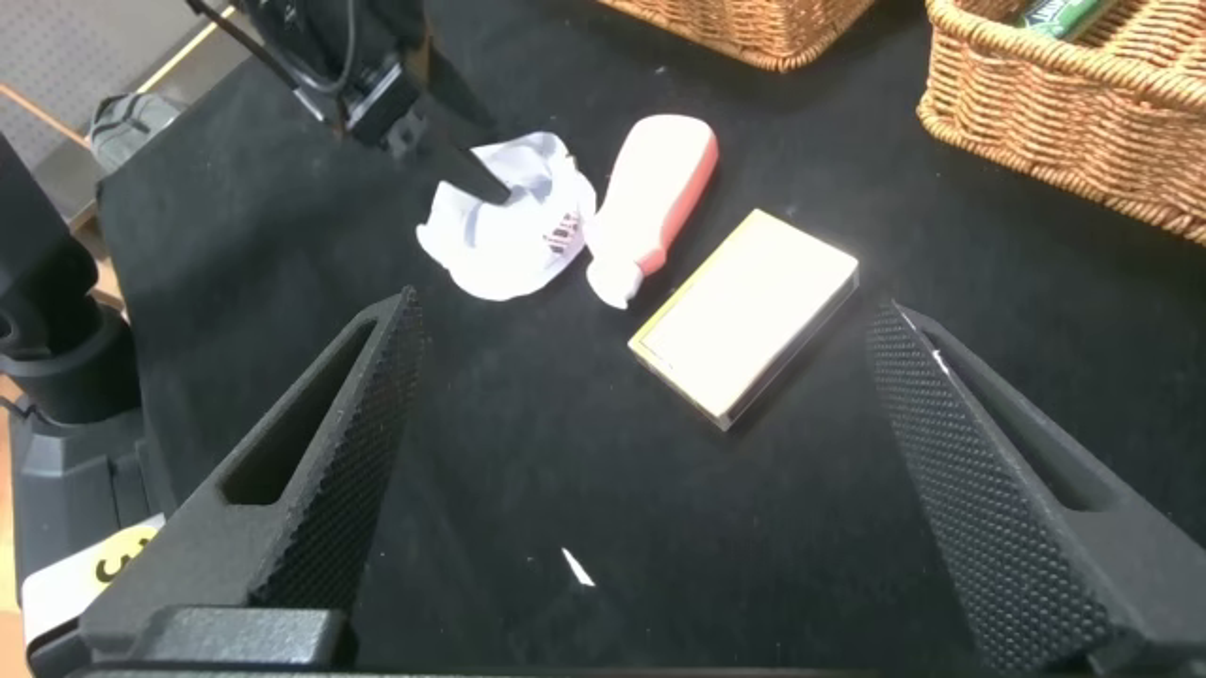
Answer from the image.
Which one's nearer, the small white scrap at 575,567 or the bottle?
small white scrap
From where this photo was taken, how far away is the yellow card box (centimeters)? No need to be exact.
28
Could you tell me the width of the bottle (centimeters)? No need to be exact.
5
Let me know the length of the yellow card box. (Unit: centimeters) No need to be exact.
10
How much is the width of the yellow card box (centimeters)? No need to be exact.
6
